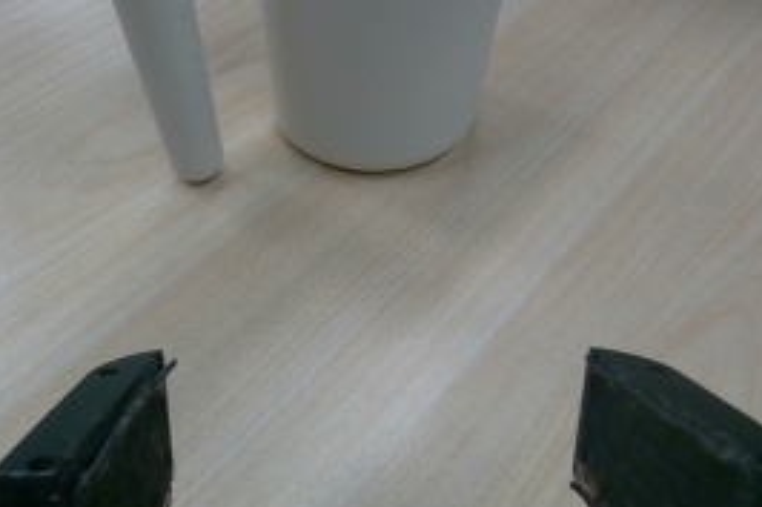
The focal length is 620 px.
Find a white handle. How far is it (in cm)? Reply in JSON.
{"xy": [173, 98], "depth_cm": 17.7}
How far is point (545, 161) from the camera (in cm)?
20.6
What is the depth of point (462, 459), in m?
0.147
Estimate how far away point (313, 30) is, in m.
0.170
